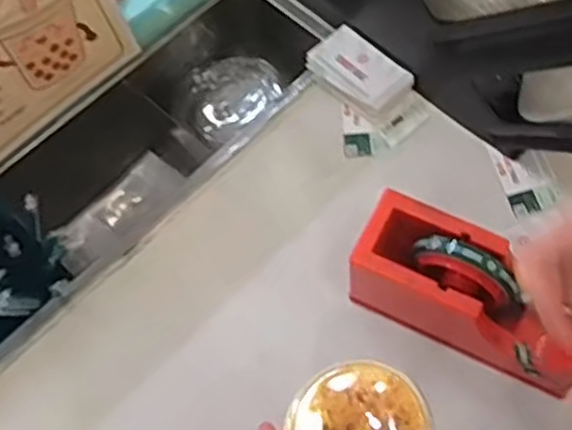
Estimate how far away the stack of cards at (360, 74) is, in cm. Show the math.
Edge pixels: (321, 41), (406, 105)
True span ≈ 10.8 cm
Span in the image = √((406 − 321)² + (105 − 41)²) = 106 px
Focal length ≈ 720 px
Depth = focal length × true span / span in the image = 720 × 10.8 / 106 = 73.4 cm
